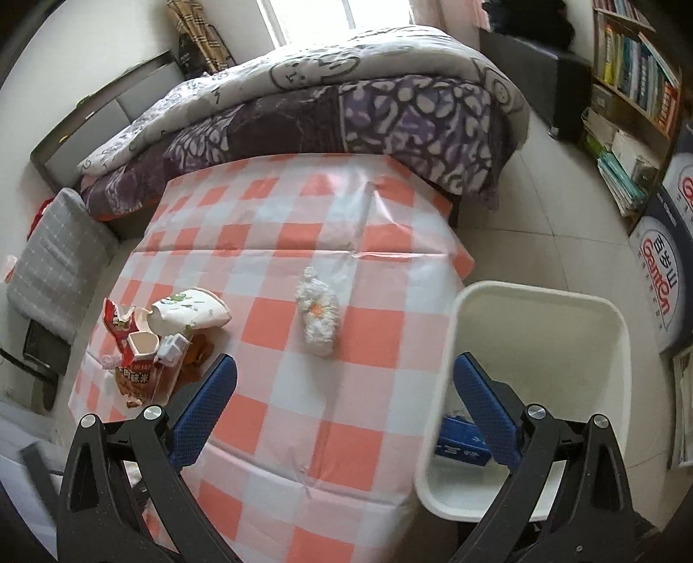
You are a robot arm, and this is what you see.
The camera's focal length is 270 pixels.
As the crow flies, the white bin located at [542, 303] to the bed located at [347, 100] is 44 centimeters.
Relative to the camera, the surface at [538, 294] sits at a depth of 22 centimeters.
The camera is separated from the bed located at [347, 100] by 40 centimeters.
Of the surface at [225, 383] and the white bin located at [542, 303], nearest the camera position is the surface at [225, 383].
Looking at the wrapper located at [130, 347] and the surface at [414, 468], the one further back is the wrapper located at [130, 347].
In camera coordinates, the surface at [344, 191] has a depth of 36 centimeters.
